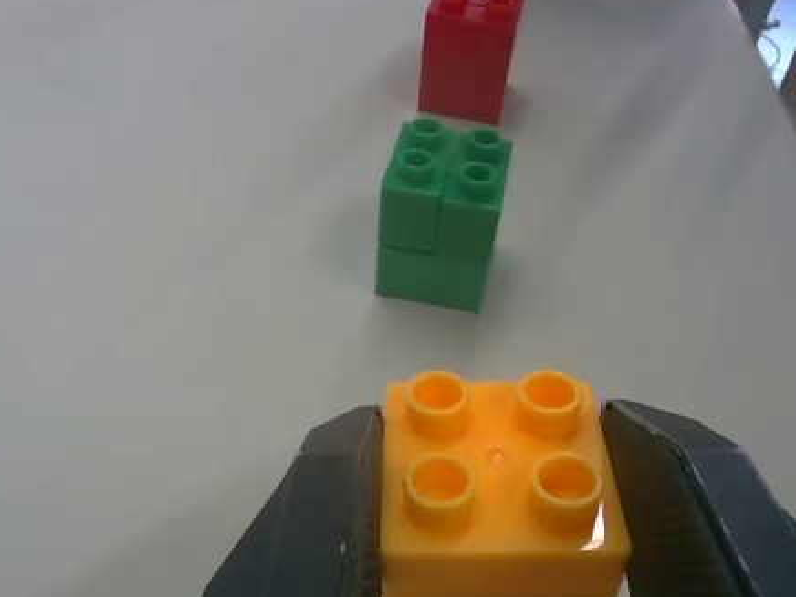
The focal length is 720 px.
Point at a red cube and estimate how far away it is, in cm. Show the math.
Location: (471, 20)
Opposite edges: (424, 36), (512, 52)
Span in the image = √((512 − 424)² + (52 − 36)²) = 89 px
Real span ≈ 3.0 cm
Depth = focal length × real span / span in the image = 720 × 3.0 / 89 = 24.3 cm
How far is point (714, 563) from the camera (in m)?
0.07
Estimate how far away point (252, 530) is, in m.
0.07
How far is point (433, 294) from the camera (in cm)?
19.8
